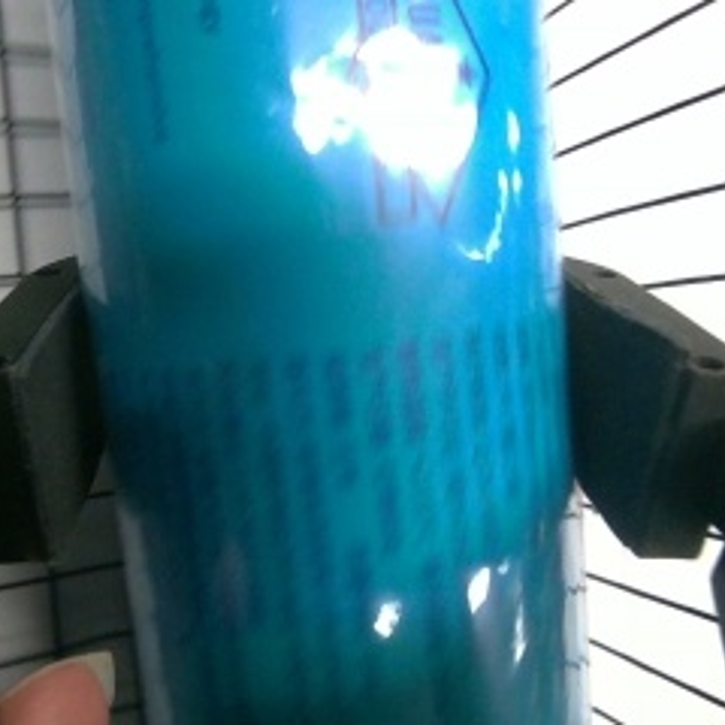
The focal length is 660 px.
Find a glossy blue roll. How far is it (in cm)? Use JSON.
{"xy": [309, 134], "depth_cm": 6.9}
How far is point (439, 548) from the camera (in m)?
0.075
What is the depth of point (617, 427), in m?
0.090
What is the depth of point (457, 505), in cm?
7.5
